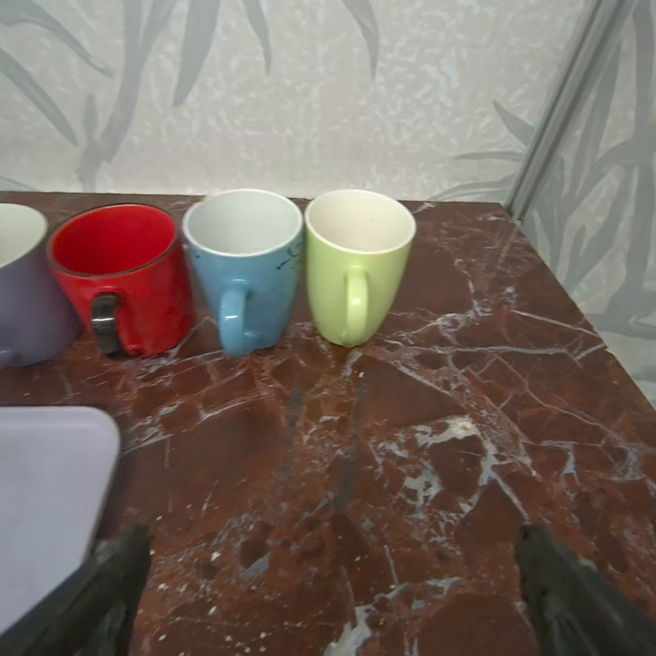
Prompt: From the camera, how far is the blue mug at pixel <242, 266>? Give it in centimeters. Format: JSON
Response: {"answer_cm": 23.8}

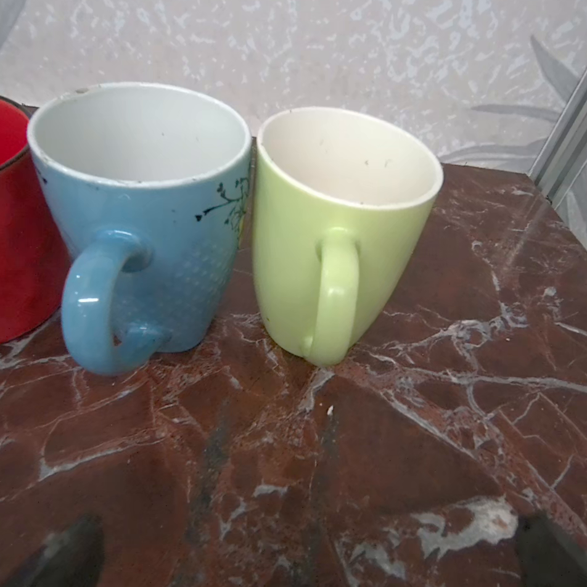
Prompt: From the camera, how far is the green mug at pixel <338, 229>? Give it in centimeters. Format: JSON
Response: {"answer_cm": 15.8}

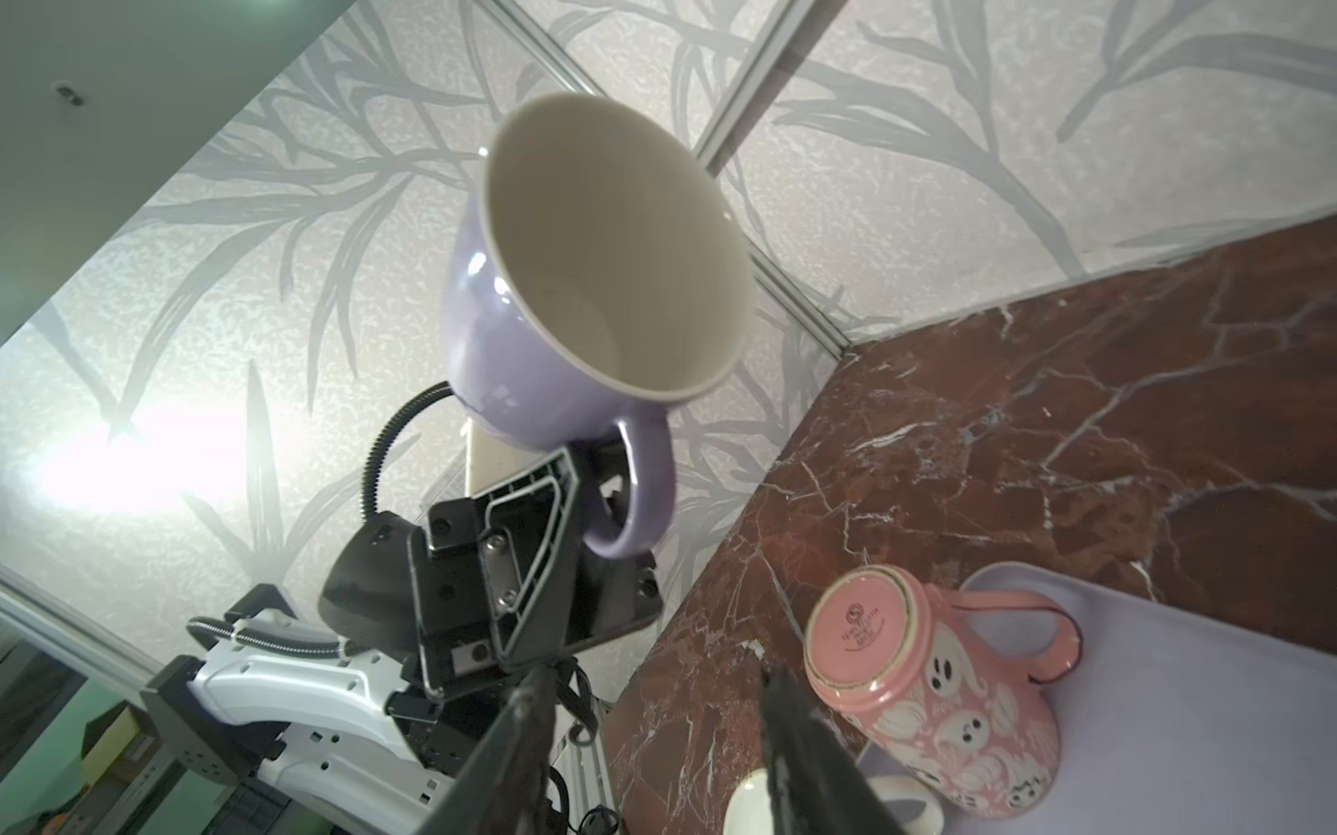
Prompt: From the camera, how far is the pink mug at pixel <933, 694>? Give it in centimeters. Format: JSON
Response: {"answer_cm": 23.9}

